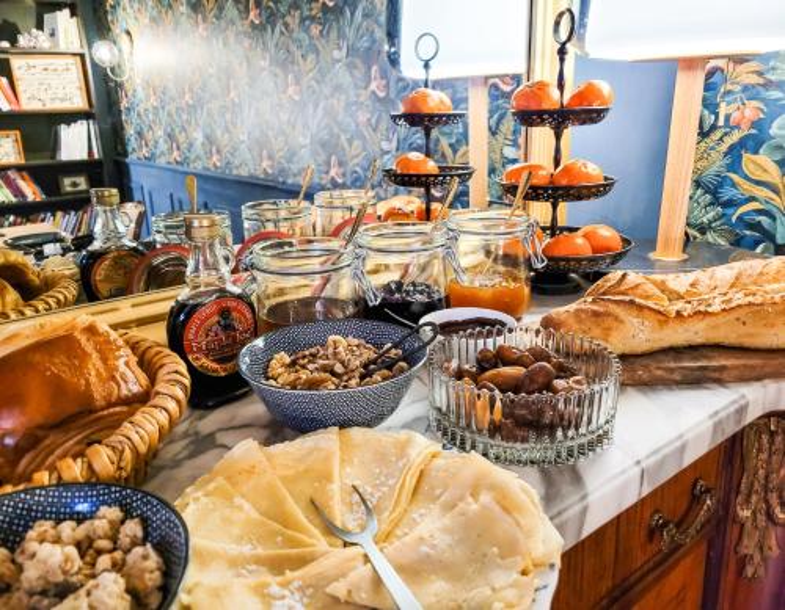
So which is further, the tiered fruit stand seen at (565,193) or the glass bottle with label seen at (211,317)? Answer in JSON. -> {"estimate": "tiered fruit stand"}
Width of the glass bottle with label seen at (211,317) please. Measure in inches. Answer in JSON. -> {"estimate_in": 3.1}
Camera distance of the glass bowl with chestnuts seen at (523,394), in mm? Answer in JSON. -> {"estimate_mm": 732}
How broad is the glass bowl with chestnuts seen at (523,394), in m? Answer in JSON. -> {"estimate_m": 0.148}
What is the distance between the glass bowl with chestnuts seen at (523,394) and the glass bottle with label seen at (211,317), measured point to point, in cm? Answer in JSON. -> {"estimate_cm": 28.3}
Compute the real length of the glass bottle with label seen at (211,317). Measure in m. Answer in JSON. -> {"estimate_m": 0.171}
